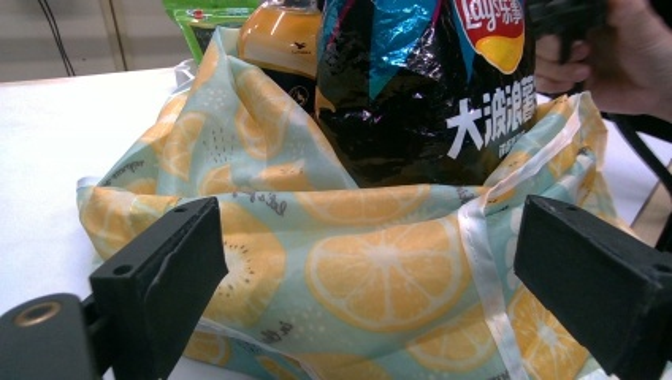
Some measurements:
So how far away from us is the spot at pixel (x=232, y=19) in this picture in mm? 417 mm
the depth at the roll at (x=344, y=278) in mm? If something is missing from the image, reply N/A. N/A
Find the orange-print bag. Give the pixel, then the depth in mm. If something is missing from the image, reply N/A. (x=373, y=268), 106 mm
